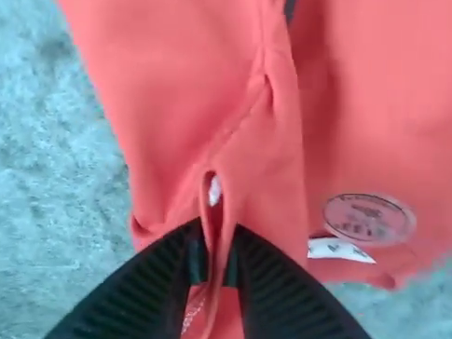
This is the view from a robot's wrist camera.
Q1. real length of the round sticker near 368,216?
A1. 0.038 metres

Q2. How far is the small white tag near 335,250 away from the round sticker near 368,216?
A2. 0.022 metres

